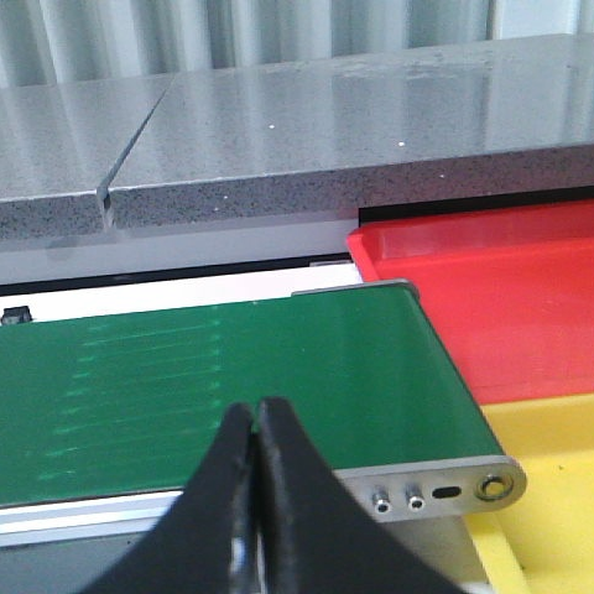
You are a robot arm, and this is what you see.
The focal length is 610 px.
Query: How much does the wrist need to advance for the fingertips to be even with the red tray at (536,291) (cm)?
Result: 36.0 centimeters
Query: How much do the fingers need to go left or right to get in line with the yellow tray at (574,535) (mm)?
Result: 150 millimeters to the right
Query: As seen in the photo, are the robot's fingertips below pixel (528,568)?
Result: no
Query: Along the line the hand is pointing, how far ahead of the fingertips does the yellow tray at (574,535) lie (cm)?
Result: 13.6 centimeters
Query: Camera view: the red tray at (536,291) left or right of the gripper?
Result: right
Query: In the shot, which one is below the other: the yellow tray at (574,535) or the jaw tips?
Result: the yellow tray at (574,535)
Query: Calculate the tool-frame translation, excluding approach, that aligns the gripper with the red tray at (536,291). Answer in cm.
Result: 22.2 centimeters to the right, 10.8 centimeters down
